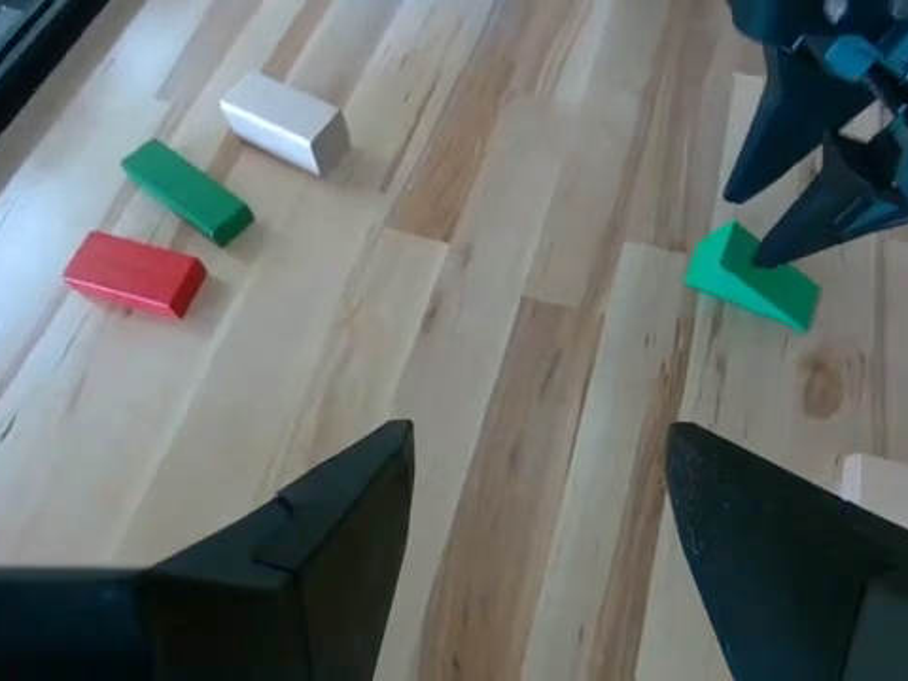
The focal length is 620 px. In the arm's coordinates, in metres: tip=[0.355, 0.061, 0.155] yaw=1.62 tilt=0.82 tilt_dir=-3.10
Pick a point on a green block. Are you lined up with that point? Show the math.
Green block: pixel (753, 279)
Where the gripper would land if it went straight down: (519, 570)
Error right in the picture ≈ 0.118 m
Error up in the picture ≈ 0.133 m
Picture right, in the arm's axes = (cos(yaw), sin(yaw)) = (cos(1.62), sin(1.62)) = (-0.049, 0.999)
Picture up, in the arm's axes = (-sin(yaw), cos(yaw)) = (-0.999, -0.049)
Move = error right × picture right + error up × picture up = 0.118 × (-0.049, 0.999) + 0.133 × (-0.999, -0.049) = (-0.139, 0.111) m
New position = tip + move = (0.355, 0.061) + (-0.139, 0.111) = (0.216, 0.172) m
Distance to move = √((-0.139)² + 0.111²) = 0.178 m
Lined up (within 0.02 m)? 0.178 ≥ 0.02, so no
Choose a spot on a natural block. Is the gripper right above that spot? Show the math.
Natural block: pixel (284, 123)
Where the gripper would land if it went straight down: (519, 570)
Error right in the picture ≈ -0.121 m
Error up in the picture ≈ 0.219 m
Picture right, in the arm's axes = (cos(yaw), sin(yaw)) = (cos(1.62), sin(1.62)) = (-0.049, 0.999)
Picture up, in the arm's axes = (-sin(yaw), cos(yaw)) = (-0.999, -0.049)
Move = error right × picture right + error up × picture up = -0.121 × (-0.049, 0.999) + 0.219 × (-0.999, -0.049) = (-0.213, -0.132) m
New position = tip + move = (0.355, 0.061) + (-0.213, -0.132) = (0.142, -0.071) m
Distance to move = √((-0.213)² + (-0.132)²) = 0.251 m
Lined up (within 0.02 m)? 0.251 ≥ 0.02, so no
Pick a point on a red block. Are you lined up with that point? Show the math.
Red block: pixel (135, 275)
Where the gripper would land if it went straight down: (519, 570)
Error right in the picture ≈ -0.189 m
Error up in the picture ≈ 0.135 m
Picture right, in the arm's axes = (cos(yaw), sin(yaw)) = (cos(1.62), sin(1.62)) = (-0.049, 0.999)
Picture up, in the arm's axes = (-sin(yaw), cos(yaw)) = (-0.999, -0.049)
Move = error right × picture right + error up × picture up = -0.189 × (-0.049, 0.999) + 0.135 × (-0.999, -0.049) = (-0.126, -0.195) m
New position = tip + move = (0.355, 0.061) + (-0.126, -0.195) = (0.229, -0.134) m
Distance to move = √((-0.126)² + (-0.195)²) = 0.232 m
Lined up (within 0.02 m)? 0.232 ≥ 0.02, so no
